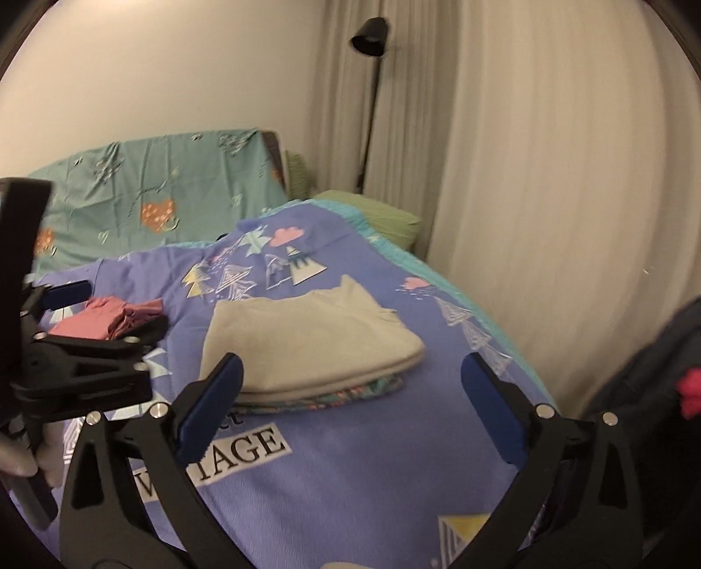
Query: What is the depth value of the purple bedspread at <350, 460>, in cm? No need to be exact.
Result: 21 cm
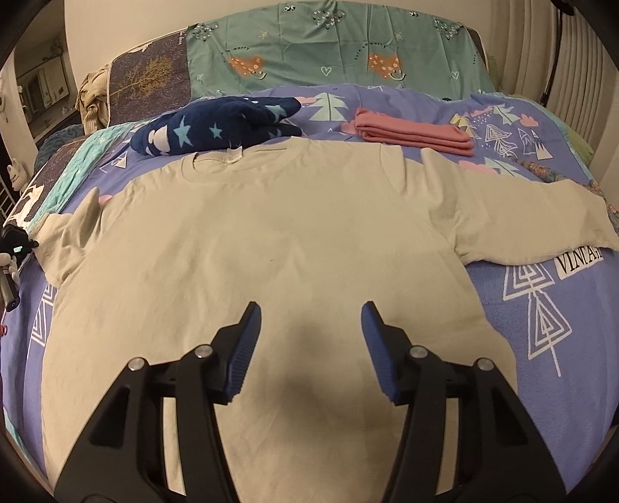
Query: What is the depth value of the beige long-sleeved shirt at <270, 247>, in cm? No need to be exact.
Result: 20 cm
